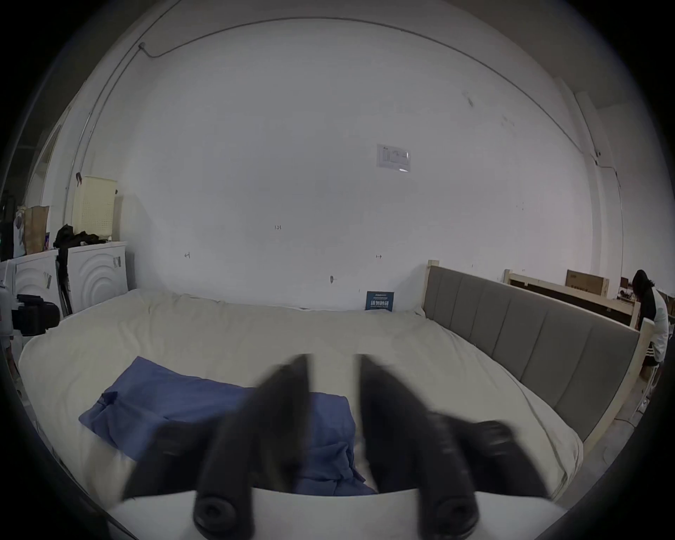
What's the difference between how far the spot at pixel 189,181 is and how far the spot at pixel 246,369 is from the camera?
~0.496 metres
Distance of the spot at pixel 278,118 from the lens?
~0.995 metres
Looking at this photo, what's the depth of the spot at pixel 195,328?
~0.674 metres
